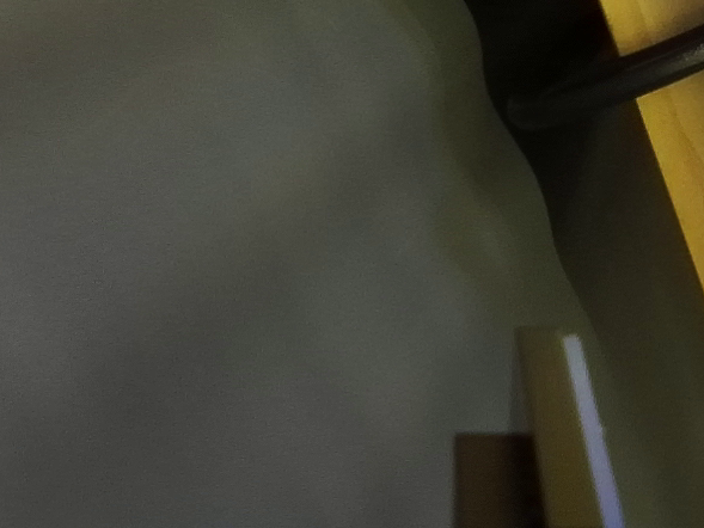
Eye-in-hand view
pixel (360, 14) camera range: 0.584 m.
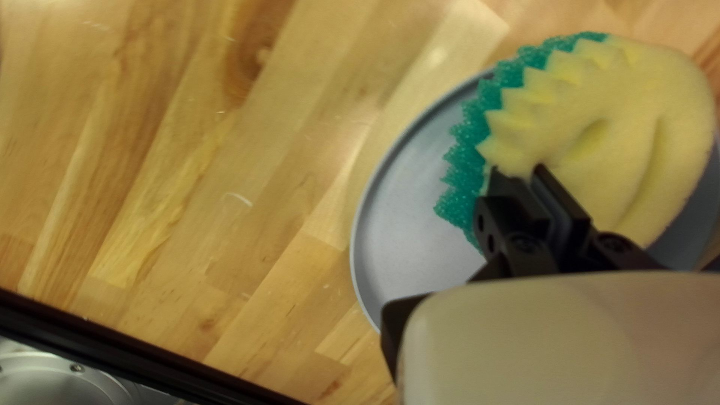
pixel (105, 306) camera range: 0.291 m.
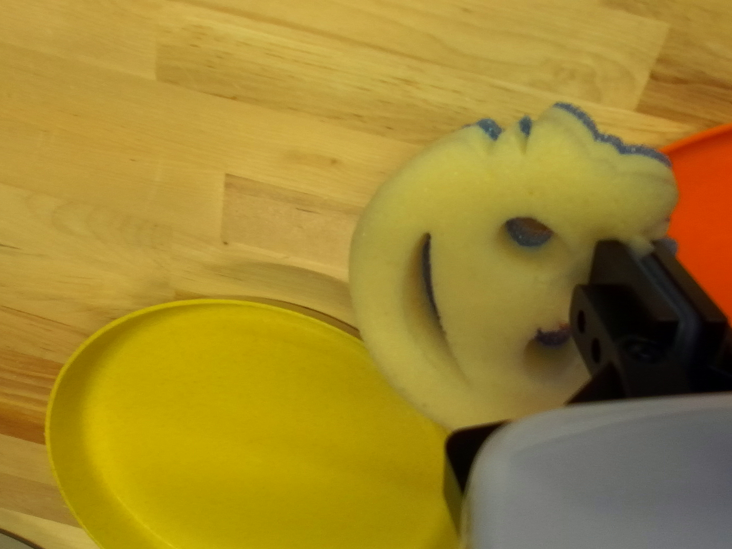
pixel (148, 376) camera range: 0.333 m.
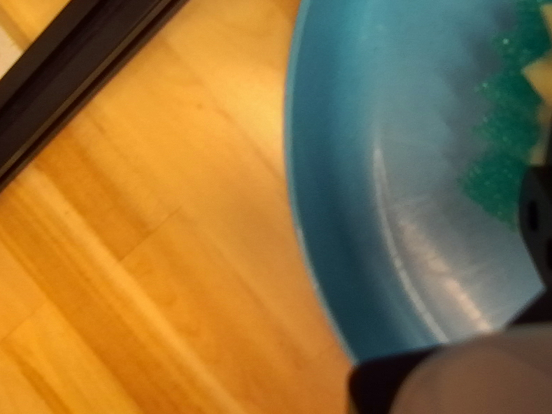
pixel (444, 317) camera range: 0.229 m.
